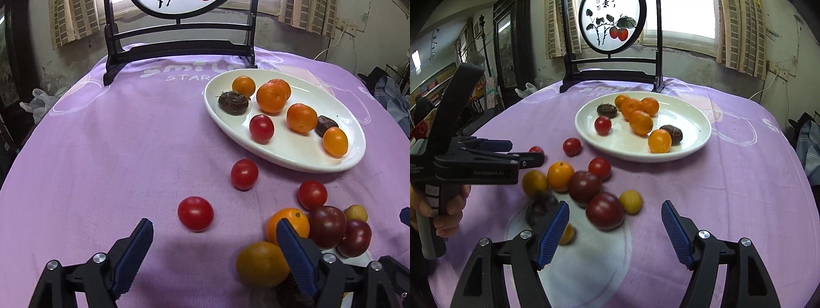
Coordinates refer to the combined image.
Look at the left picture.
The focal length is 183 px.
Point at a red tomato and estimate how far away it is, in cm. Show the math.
Position in the image: (262, 129)
Edge pixels: (248, 130), (274, 130)
Apparent span = 274 − 248 = 26 px
Physical span ≈ 3.0 cm
Distance = focal length × physical span ÷ apparent span = 183 × 3.0 ÷ 26 = 21.1 cm
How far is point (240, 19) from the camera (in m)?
0.730
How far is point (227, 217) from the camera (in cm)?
16.6
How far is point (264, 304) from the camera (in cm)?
11.8
